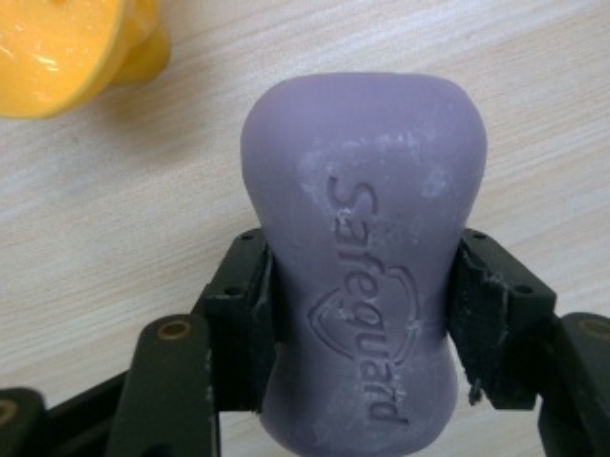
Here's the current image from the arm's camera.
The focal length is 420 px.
Query: camera to the dish at pixel (37, 48) distance pls
Result: 0.128 metres
Query: Where along the depth axis is the spot at pixel (542, 198), counting from the camera?
Result: 0.168 metres
Query: Tell me if the spot at pixel (199, 318) is beyond 0.03 metres from the camera. (yes/no)
Result: yes
Query: Does the spot at pixel (586, 229) appear closer to the camera than the spot at pixel (313, 311) in this picture? (yes/no)
Result: no
